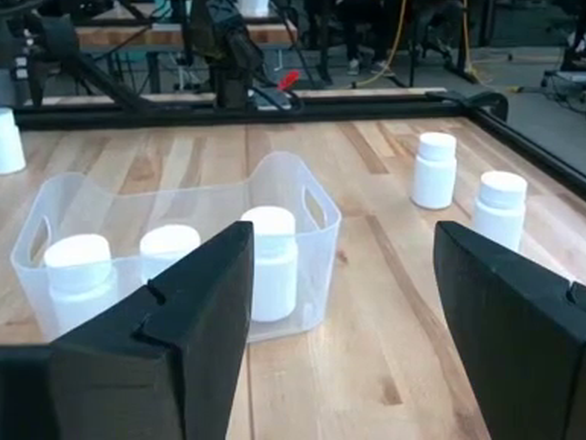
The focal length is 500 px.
How should I move, left or right, to get my gripper in line with the bottle at <434, 183>? Tell me briefly.

Right!

how much distance between gripper fingers and the round cap at <501, 183>
I need it in cm. Tell me briefly.

Looks like 32.3 centimeters.

With 23 centimeters more along my pointing direction, would I still be short of the bottle at <434, 183>? Reply YES or NO.

YES

